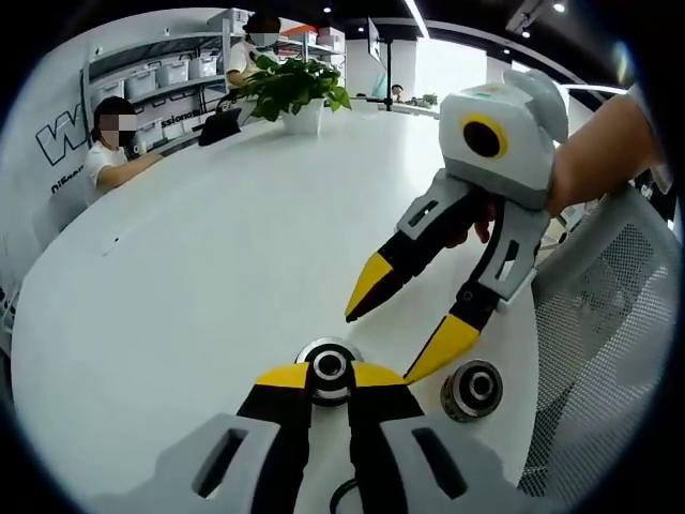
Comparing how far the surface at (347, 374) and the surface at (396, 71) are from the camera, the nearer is the surface at (347, 374).
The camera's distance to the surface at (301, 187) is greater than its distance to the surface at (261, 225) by 8 cm.
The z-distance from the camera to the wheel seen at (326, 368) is 13 cm.
